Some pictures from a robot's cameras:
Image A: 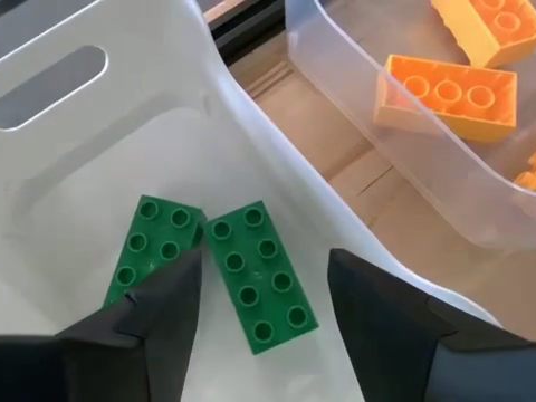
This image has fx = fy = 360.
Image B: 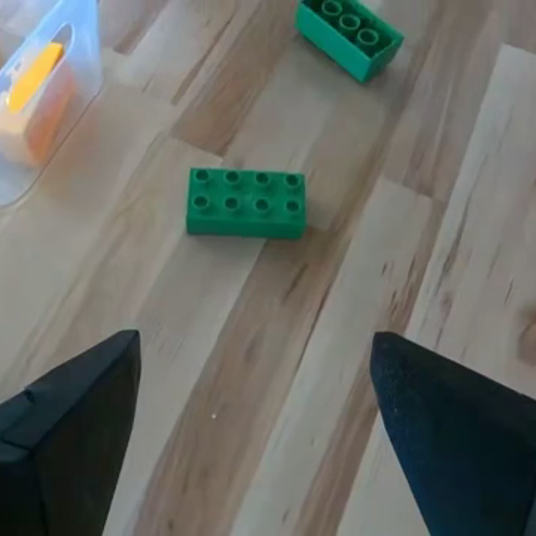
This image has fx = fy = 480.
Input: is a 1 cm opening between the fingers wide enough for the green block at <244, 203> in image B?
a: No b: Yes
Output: a
